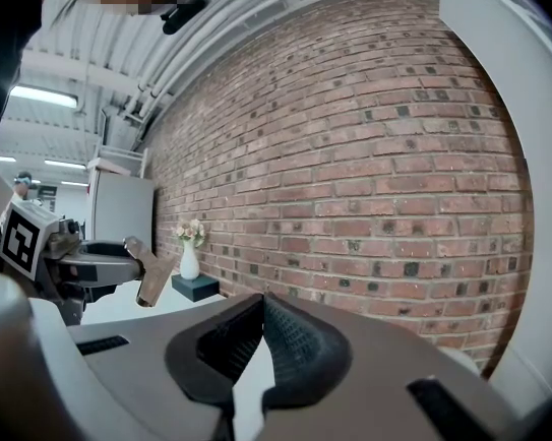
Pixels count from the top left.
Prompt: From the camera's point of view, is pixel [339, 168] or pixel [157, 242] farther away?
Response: pixel [157, 242]

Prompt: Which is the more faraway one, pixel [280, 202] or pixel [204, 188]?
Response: pixel [204, 188]

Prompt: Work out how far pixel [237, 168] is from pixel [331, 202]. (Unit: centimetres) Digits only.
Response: 46.9

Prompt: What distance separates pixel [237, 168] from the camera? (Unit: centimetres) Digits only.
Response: 70.3

